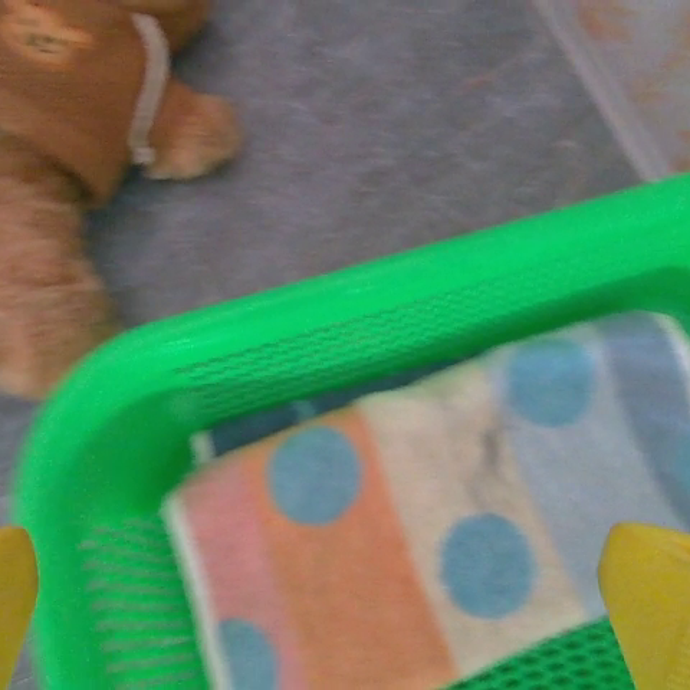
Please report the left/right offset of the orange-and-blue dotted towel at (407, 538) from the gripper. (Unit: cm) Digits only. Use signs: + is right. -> +4
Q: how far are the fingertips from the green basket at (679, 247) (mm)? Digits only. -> 242
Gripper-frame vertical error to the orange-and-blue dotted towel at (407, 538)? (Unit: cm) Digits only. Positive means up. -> -12
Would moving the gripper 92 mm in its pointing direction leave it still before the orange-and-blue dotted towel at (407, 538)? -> Yes
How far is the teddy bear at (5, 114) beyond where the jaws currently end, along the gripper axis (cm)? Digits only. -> 20
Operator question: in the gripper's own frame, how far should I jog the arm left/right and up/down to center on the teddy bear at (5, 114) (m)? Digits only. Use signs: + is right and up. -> -0.14, +0.05
